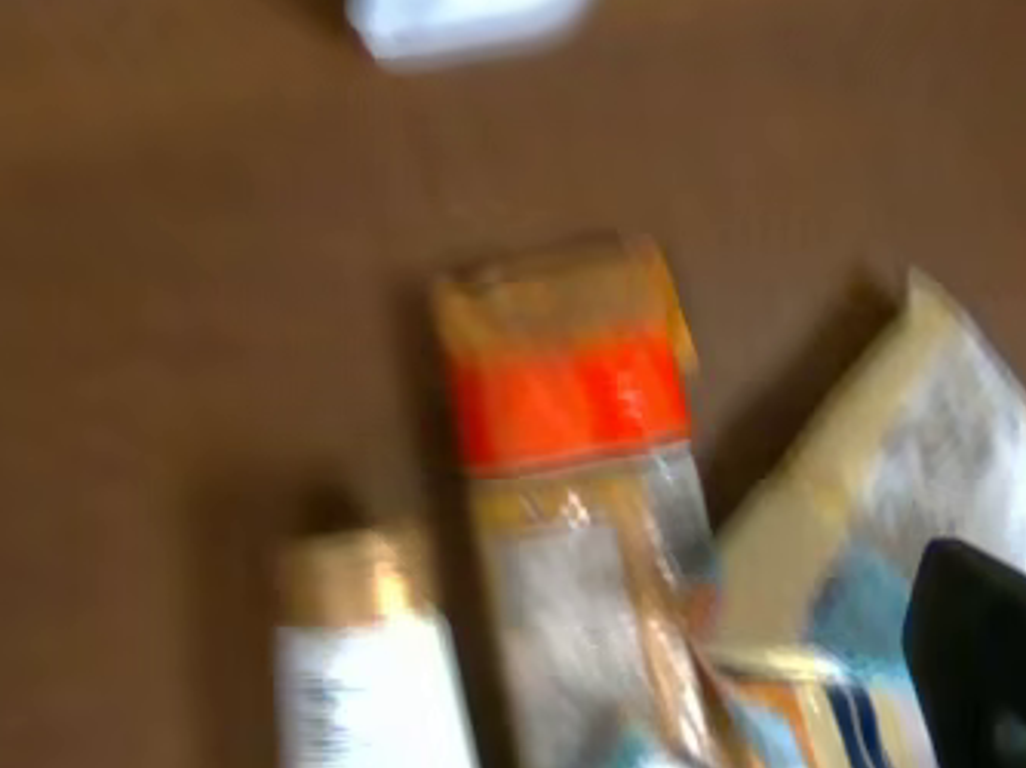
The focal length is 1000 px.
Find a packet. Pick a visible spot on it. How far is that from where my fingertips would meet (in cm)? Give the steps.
Where the fingertips would meet: at (415, 602), depth ≈ 9.5 cm
Packet: at (560, 324), depth ≈ 35.8 cm
Forward = object depth - fingertip depth = 35.8 - 9.5 = 26.3 cm
Right of the fingertips ≈ 4.9 cm
Down from the fingertips ≈ -0.7 cm
Straight-line distance = √(forward² + right² + down²) = √(26.3² + 4.9² + (-0.7)²) = 26.8 cm
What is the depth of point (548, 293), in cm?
36.6
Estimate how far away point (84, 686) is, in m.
0.323
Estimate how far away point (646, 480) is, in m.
0.346
